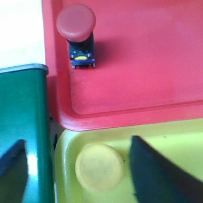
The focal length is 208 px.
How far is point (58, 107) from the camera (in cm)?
22.9
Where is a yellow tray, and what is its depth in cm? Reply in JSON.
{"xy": [180, 144], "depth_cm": 23.3}
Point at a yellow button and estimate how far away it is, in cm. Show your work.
Pixel: (99, 167)
Edges: (75, 168), (123, 168)
Apparent size = 123 - 75 = 48 px
Actual size ≈ 3.8 cm
Depth = focal length * actual size / apparent size = 208 * 3.8 / 48 = 16.5 cm
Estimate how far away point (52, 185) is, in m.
0.179
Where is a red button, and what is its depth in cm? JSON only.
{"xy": [77, 23], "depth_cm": 20.3}
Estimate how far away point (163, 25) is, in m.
0.275
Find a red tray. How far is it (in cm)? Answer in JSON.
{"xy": [146, 84], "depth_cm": 25.6}
